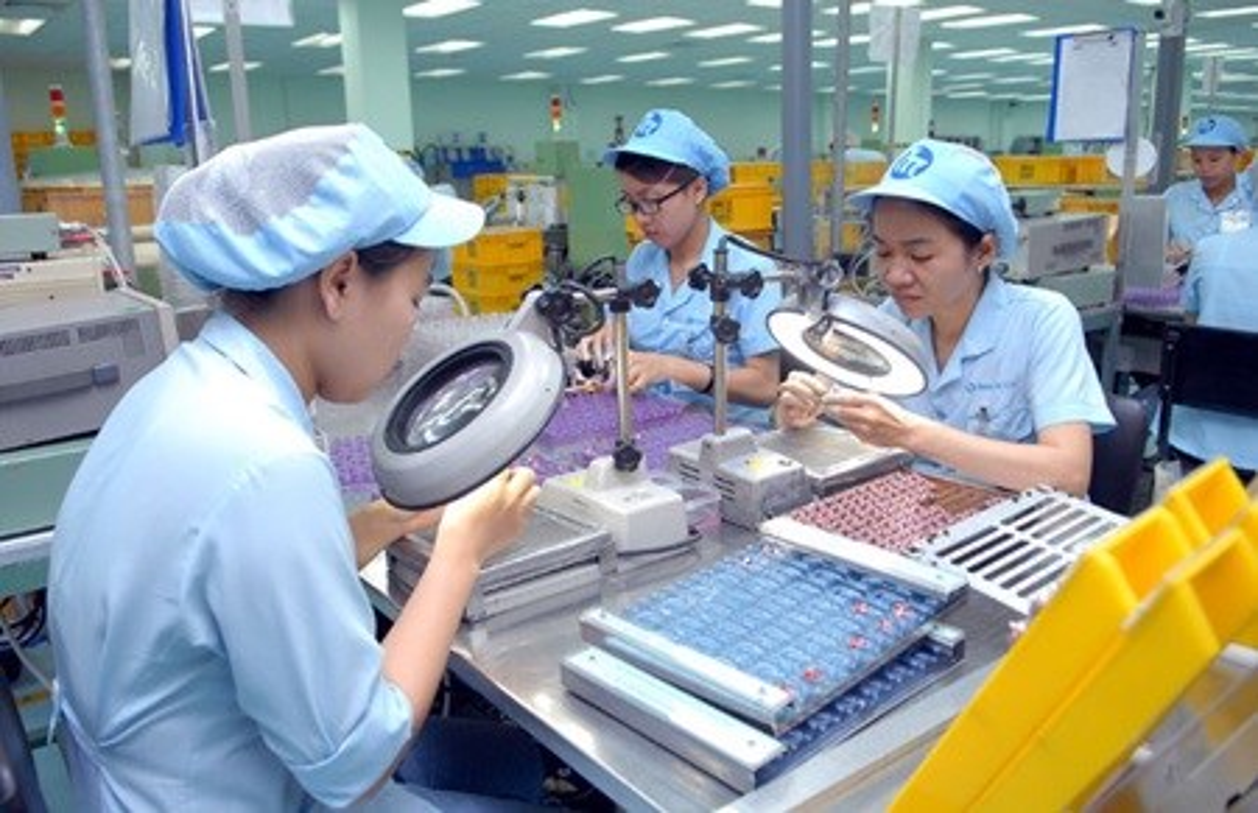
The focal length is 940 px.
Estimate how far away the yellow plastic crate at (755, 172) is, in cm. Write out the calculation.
Opposite edges: (730, 173), (781, 170)
True size ~ 33.8 cm
Apparent size = sqrt((781 - 730)**2 + (173 - 170)**2) = 51 px
Depth = focal length * true size / apparent size = 940 * 33.8 / 51 = 623.0 cm
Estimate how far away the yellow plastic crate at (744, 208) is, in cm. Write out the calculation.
Opposite edges: (709, 202), (779, 202)
True size ~ 36.6 cm
Apparent size = 779 - 709 = 70 px
Depth = focal length * true size / apparent size = 940 * 36.6 / 70 = 491.5 cm
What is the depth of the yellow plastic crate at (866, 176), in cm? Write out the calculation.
Opposite edges: (845, 168), (887, 168)
True size ~ 27.6 cm
Apparent size = 887 - 845 = 42 px
Depth = focal length * true size / apparent size = 940 * 27.6 / 42 = 617.7 cm
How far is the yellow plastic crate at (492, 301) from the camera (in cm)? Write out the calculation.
Opposite edges: (461, 295), (524, 295)
True size ~ 34.1 cm
Apparent size = 524 - 461 = 63 px
Depth = focal length * true size / apparent size = 940 * 34.1 / 63 = 508.8 cm
